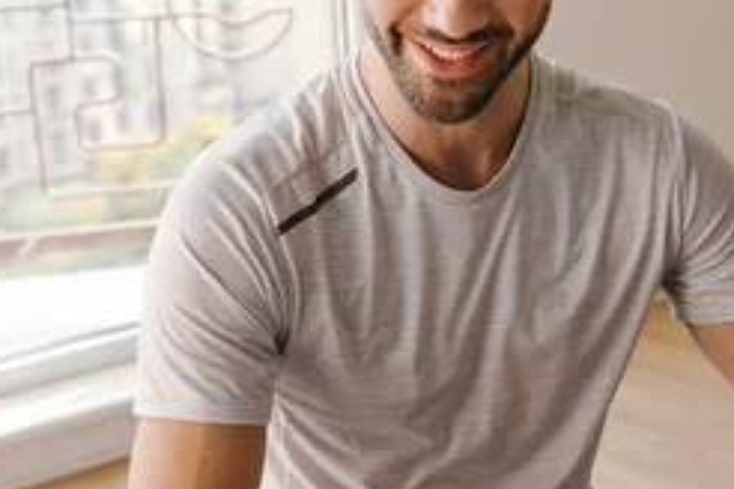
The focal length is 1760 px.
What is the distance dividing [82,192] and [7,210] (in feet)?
0.45

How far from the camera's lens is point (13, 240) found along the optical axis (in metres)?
2.91

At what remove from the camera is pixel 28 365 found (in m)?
2.85

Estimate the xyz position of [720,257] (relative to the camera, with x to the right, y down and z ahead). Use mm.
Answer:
(321, 12, 1590)

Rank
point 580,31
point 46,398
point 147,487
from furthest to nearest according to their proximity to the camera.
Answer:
1. point 580,31
2. point 46,398
3. point 147,487

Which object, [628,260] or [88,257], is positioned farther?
[88,257]

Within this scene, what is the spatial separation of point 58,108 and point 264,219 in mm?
1512

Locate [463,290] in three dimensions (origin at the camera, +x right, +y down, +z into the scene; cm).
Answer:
(8, 4, 153)

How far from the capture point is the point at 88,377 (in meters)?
2.91

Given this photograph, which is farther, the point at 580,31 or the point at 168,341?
the point at 580,31

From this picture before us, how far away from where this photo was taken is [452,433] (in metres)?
1.55

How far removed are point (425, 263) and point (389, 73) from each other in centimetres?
17

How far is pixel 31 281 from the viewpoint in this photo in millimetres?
2948

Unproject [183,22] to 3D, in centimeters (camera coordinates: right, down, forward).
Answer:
(-31, -37, 303)

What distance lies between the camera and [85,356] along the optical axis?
2.93 metres

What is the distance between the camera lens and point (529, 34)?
1485 millimetres

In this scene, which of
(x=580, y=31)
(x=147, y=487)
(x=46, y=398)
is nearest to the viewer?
(x=147, y=487)

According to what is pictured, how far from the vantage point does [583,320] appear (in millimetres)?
1568

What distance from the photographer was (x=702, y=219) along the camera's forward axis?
158 centimetres

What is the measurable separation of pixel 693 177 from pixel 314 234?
0.35 meters

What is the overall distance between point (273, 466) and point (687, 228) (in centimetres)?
43

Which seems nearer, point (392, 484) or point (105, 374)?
point (392, 484)

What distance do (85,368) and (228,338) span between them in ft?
5.04
